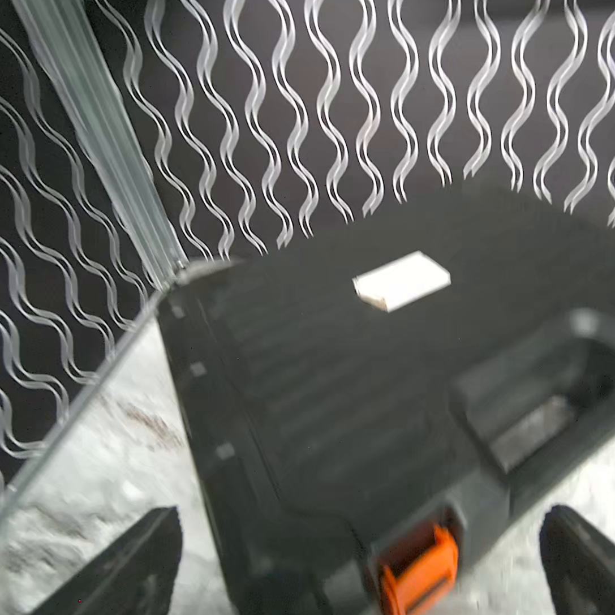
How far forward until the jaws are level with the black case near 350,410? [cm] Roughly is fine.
10
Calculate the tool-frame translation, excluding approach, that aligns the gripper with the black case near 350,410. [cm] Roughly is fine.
1 to the left, 5 down
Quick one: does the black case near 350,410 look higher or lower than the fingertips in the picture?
higher
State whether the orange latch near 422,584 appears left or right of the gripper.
right
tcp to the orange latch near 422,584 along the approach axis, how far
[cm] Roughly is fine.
3
